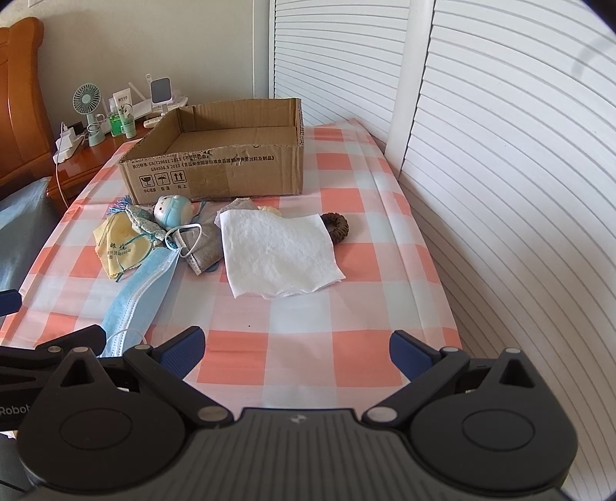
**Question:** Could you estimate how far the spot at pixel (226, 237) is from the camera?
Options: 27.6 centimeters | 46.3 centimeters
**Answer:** 27.6 centimeters

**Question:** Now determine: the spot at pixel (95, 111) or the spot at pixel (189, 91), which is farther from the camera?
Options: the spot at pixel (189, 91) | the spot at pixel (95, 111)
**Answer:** the spot at pixel (189, 91)

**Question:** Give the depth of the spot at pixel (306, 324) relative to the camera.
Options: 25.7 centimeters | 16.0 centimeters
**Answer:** 25.7 centimeters

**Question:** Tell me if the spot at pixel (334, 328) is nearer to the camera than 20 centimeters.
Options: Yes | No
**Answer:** No

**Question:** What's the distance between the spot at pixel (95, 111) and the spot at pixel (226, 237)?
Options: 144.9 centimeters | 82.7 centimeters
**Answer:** 82.7 centimeters

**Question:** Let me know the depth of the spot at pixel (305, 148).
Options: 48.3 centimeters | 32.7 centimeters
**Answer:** 48.3 centimeters

